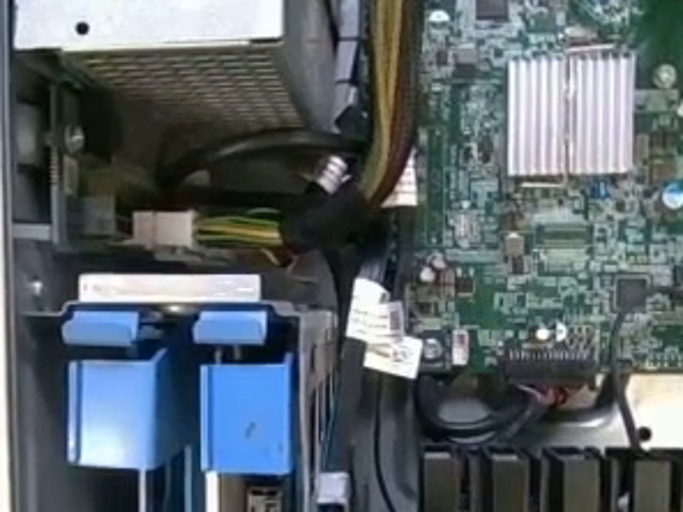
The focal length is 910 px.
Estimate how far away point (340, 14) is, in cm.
34.3
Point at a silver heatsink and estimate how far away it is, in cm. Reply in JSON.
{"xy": [568, 102], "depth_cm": 32.6}
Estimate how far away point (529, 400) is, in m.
0.336
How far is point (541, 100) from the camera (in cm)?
32.7
